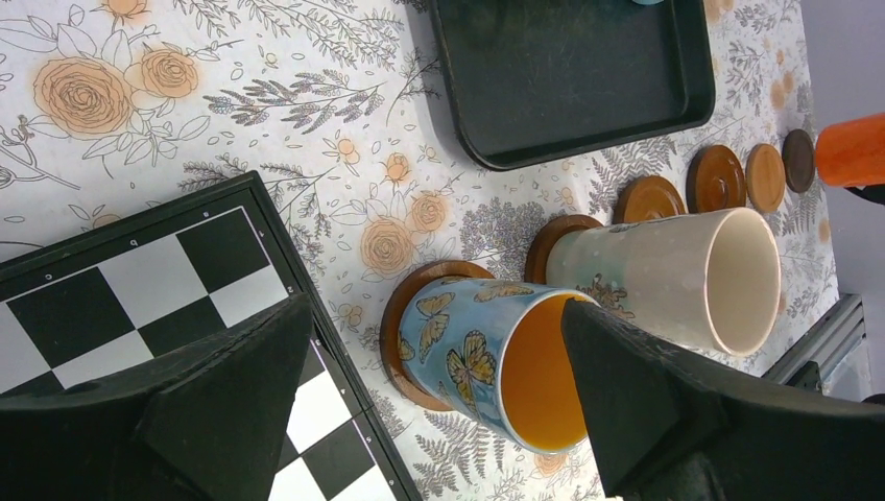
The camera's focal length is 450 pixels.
Question: Exercise: find the lateral displacement from the fingertips to the chessboard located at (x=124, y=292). In cm, please. No need to be exact. Write numbers in words.
Answer: left fifteen centimetres

Question: Distance the end effector must still advance to draw level with the chessboard, in cm? No need to be exact. Write numbers in words.
Answer: four centimetres

Question: The blue butterfly cup located at (x=483, y=357) is on the left or the right of the end effector?
Answer: right

Question: How much do the fingers need to go left or right to get in line with the beige cup located at (x=680, y=271), in cm? No need to be exact. Write numbers in words.
Answer: right fourteen centimetres

